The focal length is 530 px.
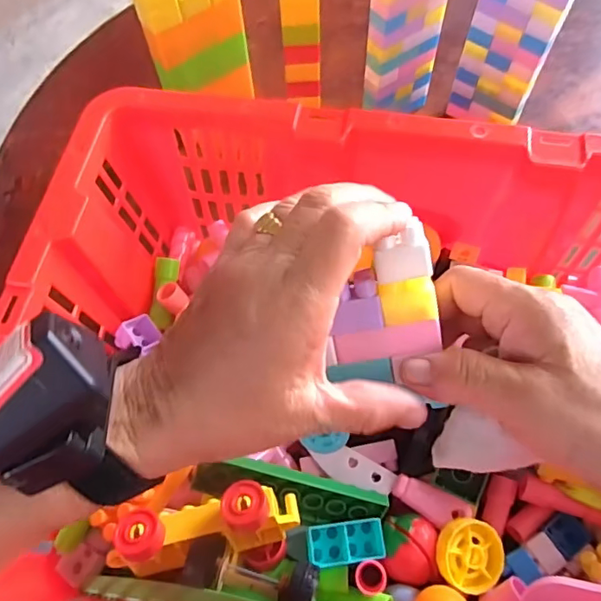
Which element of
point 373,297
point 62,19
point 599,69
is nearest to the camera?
point 373,297

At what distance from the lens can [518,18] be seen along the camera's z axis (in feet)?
1.46

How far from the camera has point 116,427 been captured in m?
0.21

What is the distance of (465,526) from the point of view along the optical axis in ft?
1.14

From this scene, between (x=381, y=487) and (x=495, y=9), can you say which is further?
(x=495, y=9)

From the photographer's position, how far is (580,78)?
576mm

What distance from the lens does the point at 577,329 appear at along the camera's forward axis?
0.21 meters

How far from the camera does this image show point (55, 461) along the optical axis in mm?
182

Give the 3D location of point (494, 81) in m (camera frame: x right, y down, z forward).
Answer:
(0.183, -0.207, 0.502)

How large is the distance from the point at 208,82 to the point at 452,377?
41.3 cm

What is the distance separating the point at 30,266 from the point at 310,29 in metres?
0.30

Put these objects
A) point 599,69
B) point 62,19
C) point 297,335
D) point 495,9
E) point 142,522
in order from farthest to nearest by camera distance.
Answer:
point 62,19, point 599,69, point 495,9, point 142,522, point 297,335

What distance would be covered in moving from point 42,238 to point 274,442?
0.666ft

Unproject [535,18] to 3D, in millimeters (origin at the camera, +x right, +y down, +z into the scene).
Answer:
(193, -232, 435)

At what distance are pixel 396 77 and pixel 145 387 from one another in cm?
41.3

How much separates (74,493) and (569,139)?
1.123 feet

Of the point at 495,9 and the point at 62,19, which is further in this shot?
the point at 62,19

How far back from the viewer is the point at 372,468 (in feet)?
1.24

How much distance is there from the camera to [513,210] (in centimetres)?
38.5

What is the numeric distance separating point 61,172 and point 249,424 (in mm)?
231

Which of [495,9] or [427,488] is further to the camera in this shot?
[495,9]

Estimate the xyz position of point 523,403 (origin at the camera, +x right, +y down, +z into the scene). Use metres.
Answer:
(0.086, 0.040, 0.205)

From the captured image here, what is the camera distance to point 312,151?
0.36 m
